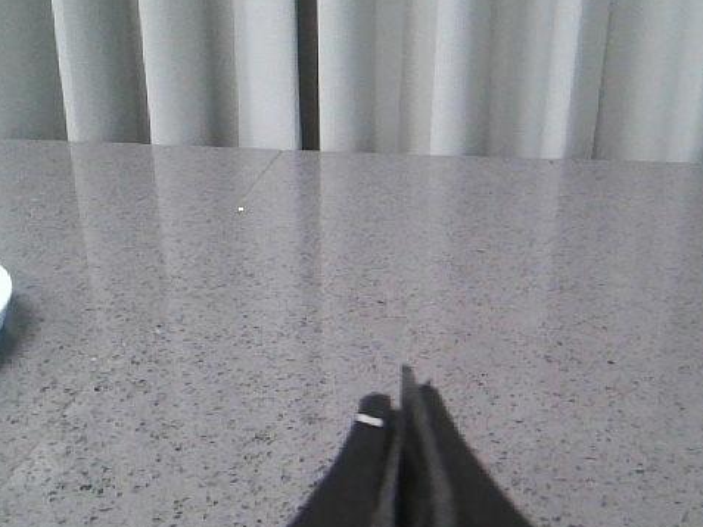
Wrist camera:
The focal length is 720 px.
Hey, which is nearer the camera, the spot at pixel [75, 147] or the spot at pixel [87, 445]?
A: the spot at pixel [87, 445] B: the spot at pixel [75, 147]
A: the spot at pixel [87, 445]
What is the distance between the camera and the spot at pixel [112, 75]?
A: 44 centimeters B: 15 centimeters C: 76 centimeters D: 25 centimeters
C: 76 centimeters
Which lies at a shorter distance from the camera: the spot at pixel [98, 377] or the spot at pixel [304, 61]?
A: the spot at pixel [98, 377] B: the spot at pixel [304, 61]
A: the spot at pixel [98, 377]
How much distance separates the camera from the spot at pixel [448, 119]?
A: 34 centimeters B: 71 centimeters
B: 71 centimeters
Say whether the spot at pixel [314, 44] is located less than 30 centimeters from the camera that shot this.
A: Yes B: No
B: No
If I drew a straight line from the spot at pixel [112, 75] to the spot at pixel [98, 377], how long would it be?
A: 11 centimeters B: 24 centimeters C: 5 centimeters D: 51 centimeters
D: 51 centimeters
Measure how far the spot at pixel [304, 61] and the spot at pixel [314, 44] are from each other. In centimetres, please. No need to be exact.
2 centimeters
